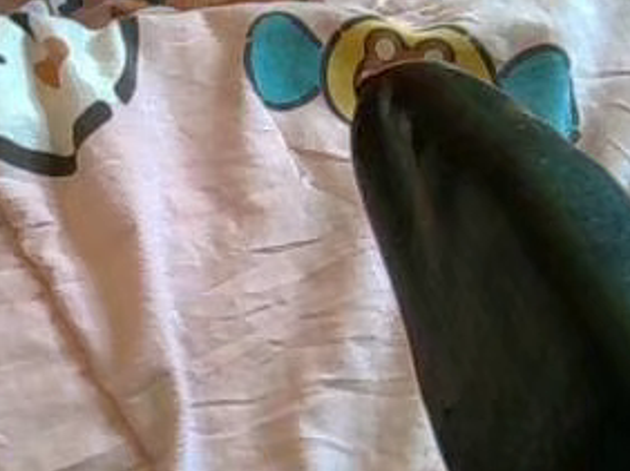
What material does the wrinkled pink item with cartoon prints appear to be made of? It appears to be made of soft woven fabric.
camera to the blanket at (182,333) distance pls roughly 25.7 centimetres
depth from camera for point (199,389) roughly 25.1 centimetres
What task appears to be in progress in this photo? Handling a printed cloth
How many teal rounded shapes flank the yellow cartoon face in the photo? Two
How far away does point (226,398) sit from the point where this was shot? roughly 25.2 centimetres
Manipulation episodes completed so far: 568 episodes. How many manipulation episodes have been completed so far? A total of 568 episodes have been completed so far.
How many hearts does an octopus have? Three hearts
